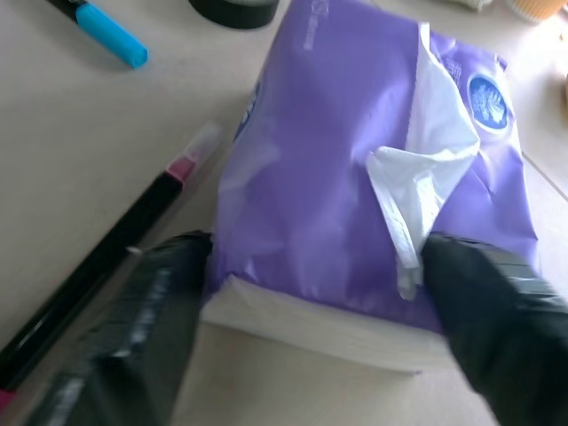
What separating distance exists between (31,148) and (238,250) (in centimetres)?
10.6

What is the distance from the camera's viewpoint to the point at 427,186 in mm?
94

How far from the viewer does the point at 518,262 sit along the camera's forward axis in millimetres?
71

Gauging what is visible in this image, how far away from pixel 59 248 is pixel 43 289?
0.015m

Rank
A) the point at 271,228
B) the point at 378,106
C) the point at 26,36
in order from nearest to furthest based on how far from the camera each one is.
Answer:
the point at 271,228 → the point at 378,106 → the point at 26,36

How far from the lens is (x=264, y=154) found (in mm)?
91

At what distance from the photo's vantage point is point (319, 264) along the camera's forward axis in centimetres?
8.4

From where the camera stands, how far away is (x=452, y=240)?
0.087 metres

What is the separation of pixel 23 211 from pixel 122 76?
0.240 ft

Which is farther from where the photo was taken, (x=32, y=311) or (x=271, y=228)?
(x=32, y=311)

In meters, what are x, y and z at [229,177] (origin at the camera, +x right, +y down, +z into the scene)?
(-0.013, -0.009, 0.092)

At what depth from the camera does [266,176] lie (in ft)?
0.287

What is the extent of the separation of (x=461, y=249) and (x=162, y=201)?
0.103 metres

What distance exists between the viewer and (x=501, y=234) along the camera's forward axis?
4.16 inches

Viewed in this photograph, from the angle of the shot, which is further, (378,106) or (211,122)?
(211,122)

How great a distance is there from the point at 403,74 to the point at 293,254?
0.073 metres

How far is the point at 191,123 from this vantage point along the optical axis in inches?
6.19

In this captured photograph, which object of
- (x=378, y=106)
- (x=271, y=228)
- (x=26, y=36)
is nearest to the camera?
(x=271, y=228)

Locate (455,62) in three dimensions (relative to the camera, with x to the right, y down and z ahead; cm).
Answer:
(6.7, -5.8, 13.3)

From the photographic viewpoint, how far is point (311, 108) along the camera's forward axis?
0.099m

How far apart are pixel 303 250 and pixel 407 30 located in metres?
0.093

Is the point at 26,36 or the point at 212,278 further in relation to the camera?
the point at 26,36

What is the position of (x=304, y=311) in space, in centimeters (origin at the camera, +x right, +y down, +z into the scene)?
(0.6, 2.4, 8.8)
